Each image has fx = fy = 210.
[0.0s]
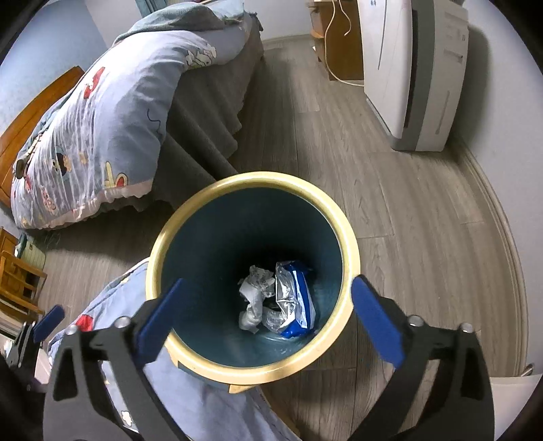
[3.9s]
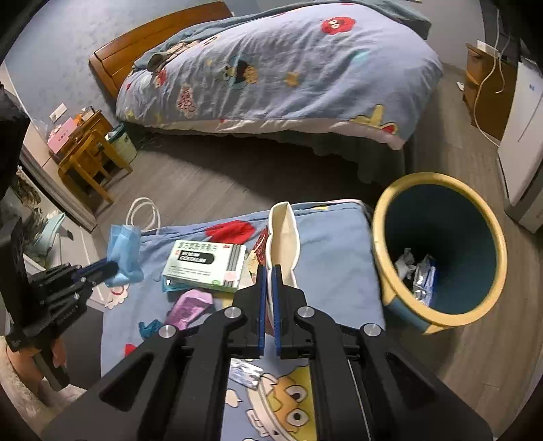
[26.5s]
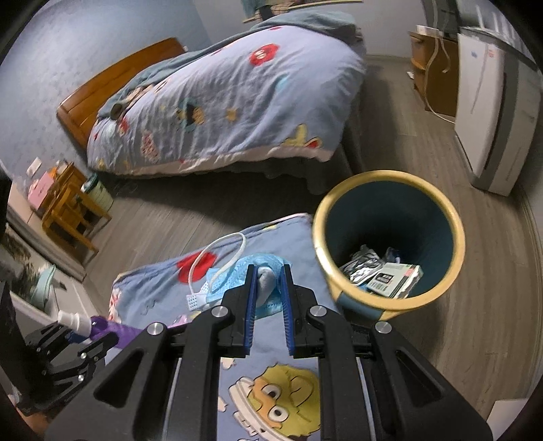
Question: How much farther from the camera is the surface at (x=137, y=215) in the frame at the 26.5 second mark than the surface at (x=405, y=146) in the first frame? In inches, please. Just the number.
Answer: 19.1

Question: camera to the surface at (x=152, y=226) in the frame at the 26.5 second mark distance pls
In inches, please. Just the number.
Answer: 36.2

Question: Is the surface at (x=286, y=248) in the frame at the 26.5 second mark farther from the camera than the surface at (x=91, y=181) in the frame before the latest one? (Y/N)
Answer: N.

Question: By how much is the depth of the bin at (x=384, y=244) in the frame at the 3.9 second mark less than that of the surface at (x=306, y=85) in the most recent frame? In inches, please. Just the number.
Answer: 1.9

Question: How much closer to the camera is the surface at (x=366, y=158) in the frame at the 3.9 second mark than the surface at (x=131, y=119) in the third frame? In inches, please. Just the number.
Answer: 12.1

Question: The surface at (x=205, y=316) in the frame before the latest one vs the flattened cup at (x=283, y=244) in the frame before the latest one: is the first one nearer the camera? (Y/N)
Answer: N.

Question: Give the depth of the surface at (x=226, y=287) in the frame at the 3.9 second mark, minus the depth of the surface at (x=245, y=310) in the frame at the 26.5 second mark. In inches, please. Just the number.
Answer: 8.0

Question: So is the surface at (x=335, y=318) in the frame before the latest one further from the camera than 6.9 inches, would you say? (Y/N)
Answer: Y.

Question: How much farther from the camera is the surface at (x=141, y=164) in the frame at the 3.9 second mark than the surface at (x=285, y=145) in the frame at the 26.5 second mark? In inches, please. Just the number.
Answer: 32.7

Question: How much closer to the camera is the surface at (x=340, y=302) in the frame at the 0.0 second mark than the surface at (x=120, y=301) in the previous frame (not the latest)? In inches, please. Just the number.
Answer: 5.9

